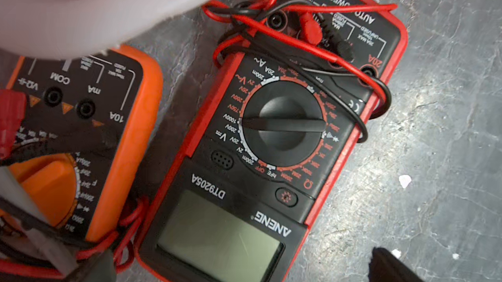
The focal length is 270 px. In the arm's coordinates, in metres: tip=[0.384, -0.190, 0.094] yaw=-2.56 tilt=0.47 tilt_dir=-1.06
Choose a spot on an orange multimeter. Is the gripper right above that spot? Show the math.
Orange multimeter: pixel (110, 124)
Spot straight below the gripper: (236, 211)
Error right in the image ≈ -0.064 m
Error up in the image ≈ 0.045 m
Image right, in the arm's axes = (cos(yaw), sin(yaw)) = (cos(-2.56), sin(-2.56)) = (-0.836, -0.549)
Image up, in the arm's axes = (-sin(yaw), cos(yaw)) = (0.549, -0.836)
Move = error right × image right + error up × image up = -0.064 × (-0.836, -0.549) + 0.045 × (0.549, -0.836) = (0.078, -0.002) m
Target = tip + move = (0.384, -0.190) + (0.078, -0.002) = (0.462, -0.192) m
Distance to move = √(0.078² + (-0.002)²) = 0.078 m
Lined up (within 0.02 m)? 0.078 ≥ 0.02, so no
